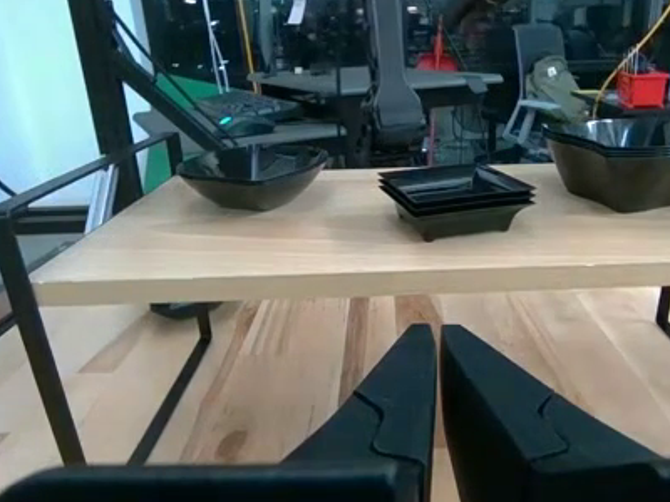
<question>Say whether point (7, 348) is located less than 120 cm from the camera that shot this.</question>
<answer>yes</answer>
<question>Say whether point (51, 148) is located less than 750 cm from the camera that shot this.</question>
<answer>yes</answer>
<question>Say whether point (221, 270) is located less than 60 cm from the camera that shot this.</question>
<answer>yes</answer>
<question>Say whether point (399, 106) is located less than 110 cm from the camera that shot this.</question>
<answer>yes</answer>
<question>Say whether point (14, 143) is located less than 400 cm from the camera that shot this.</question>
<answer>yes</answer>
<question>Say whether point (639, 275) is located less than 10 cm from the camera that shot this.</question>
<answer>no</answer>
